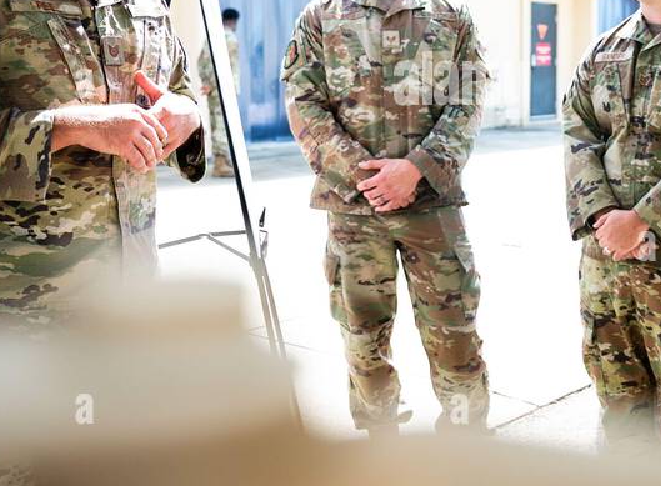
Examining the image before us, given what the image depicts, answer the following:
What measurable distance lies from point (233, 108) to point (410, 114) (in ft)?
1.98

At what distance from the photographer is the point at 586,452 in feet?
9.24

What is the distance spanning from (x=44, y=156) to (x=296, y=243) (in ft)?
15.3

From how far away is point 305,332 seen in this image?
14.2 ft

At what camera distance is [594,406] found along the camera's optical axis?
3.23m

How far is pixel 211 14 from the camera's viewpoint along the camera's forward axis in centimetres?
255

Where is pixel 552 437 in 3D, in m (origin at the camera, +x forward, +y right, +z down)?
(2.97, 0.81, 0.69)

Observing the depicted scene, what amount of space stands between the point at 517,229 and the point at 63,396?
528 cm

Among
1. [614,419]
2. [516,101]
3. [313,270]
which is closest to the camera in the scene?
[614,419]

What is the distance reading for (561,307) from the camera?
469 centimetres

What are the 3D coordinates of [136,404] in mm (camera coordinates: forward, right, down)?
(2345, -489, 410)

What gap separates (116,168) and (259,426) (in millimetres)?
1294

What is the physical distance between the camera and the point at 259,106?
12050 mm

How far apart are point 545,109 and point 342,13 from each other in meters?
14.0

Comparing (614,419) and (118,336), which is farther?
(614,419)

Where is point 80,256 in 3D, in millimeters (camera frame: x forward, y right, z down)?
(1949, -536, 20)

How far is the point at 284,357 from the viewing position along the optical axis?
9.79 feet

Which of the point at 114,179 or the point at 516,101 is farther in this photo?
the point at 516,101

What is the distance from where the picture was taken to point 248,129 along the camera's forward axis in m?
11.8

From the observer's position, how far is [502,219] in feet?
23.7

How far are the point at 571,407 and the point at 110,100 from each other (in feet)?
7.10

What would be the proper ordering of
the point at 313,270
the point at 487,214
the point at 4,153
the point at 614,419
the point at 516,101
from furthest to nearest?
1. the point at 516,101
2. the point at 487,214
3. the point at 313,270
4. the point at 614,419
5. the point at 4,153

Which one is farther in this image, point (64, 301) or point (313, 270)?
point (313, 270)
